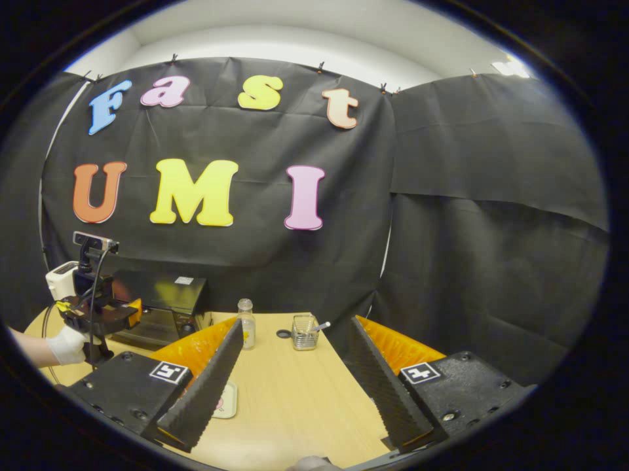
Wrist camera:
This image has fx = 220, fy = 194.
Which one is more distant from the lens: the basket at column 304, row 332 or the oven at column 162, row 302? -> basket
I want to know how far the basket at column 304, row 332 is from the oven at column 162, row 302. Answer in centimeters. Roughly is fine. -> 41
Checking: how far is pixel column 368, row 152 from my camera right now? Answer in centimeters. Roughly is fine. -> 97
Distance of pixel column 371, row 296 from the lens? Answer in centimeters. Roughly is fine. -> 106
